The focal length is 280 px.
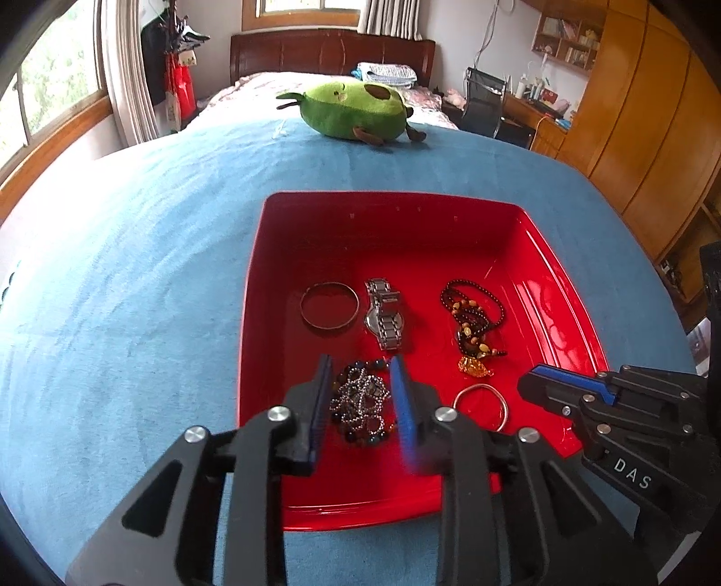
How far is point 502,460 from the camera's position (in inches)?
2.45

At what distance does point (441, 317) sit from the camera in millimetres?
239

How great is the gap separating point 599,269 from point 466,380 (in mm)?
331

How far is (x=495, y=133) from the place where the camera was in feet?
5.483

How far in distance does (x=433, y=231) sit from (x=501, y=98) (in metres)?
1.983

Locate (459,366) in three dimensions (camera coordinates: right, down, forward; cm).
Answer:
(8.0, 5.7, 21.2)

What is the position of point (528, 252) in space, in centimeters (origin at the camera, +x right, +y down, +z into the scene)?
(17.1, -4.5, 24.7)

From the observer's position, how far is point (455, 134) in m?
0.516

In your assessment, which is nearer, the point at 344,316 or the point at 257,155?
the point at 344,316

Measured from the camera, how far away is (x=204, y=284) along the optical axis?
0.229m

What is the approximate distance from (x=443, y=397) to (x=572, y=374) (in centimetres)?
10.0

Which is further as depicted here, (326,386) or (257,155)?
(257,155)

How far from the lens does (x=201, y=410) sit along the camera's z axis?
16.7cm

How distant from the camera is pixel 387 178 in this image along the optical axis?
35.6cm

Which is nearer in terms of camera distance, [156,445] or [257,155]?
[156,445]

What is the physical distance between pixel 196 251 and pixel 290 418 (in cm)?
24.7

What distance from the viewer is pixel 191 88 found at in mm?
1318

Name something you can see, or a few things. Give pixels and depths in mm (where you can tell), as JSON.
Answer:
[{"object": "gold pendant", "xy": [474, 367], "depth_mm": 209}, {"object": "red tray", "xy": [288, 212], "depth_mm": 223}, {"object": "steel watch", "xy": [382, 313], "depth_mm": 218}, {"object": "silver ring bangle", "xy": [481, 401]}, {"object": "bead bracelet", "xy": [360, 401]}, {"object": "blue cloth", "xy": [135, 271], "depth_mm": 228}]
